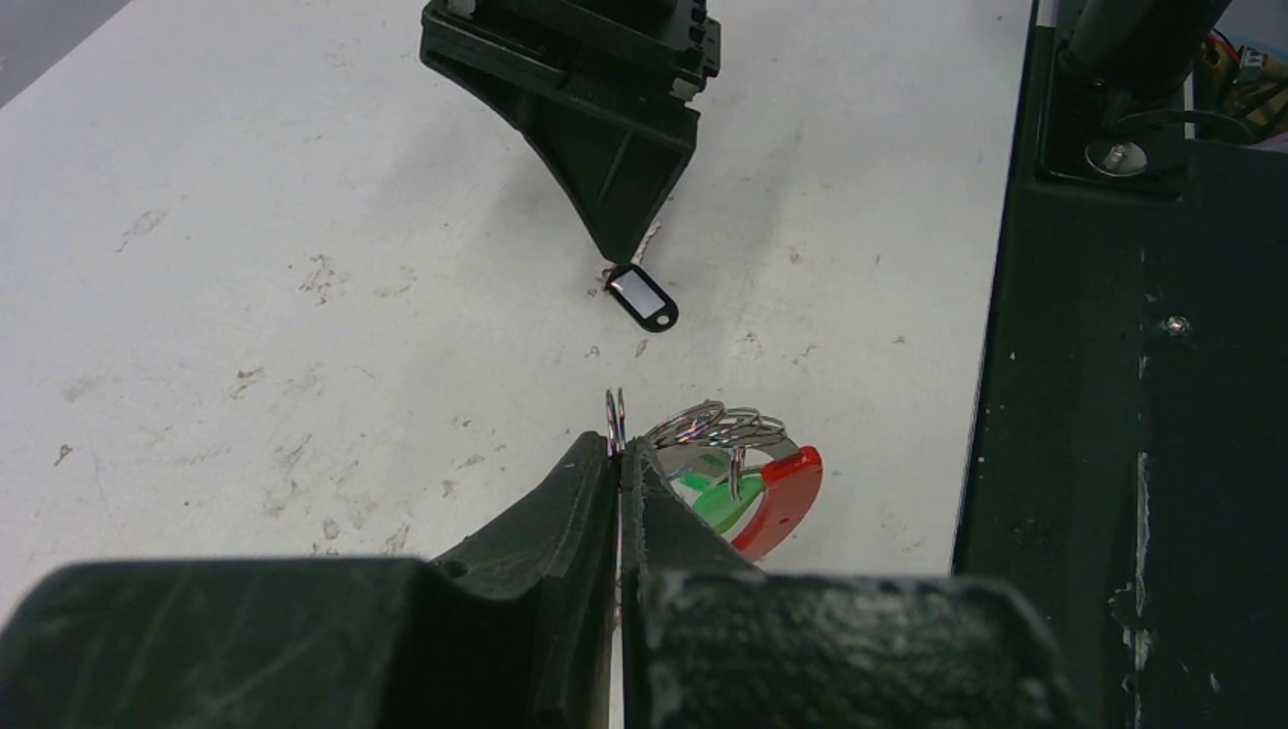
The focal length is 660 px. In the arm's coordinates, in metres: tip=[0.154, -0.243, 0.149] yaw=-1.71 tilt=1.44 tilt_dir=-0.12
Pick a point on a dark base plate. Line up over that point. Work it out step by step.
Dark base plate: pixel (1124, 456)
Spot straight below the gripper: (659, 593)
Offset right in the picture ≈ 0.198 m
Offset up in the picture ≈ 0.054 m
Picture right, in the arm's axes = (cos(yaw), sin(yaw)) = (cos(-1.71), sin(-1.71)) = (-0.139, -0.990)
Picture up, in the arm's axes = (-sin(yaw), cos(yaw)) = (0.990, -0.139)
Move = offset right × picture right + offset up × picture up = 0.198 × (-0.139, -0.990) + 0.054 × (0.990, -0.139) = (0.026, -0.204) m
New position = tip + move = (0.154, -0.243) + (0.026, -0.204) = (0.180, -0.447) m
Length of the move = √(0.026² + (-0.204)²) = 0.206 m
Lined up already (within 0.02 m)? 0.206 ≥ 0.02, so no
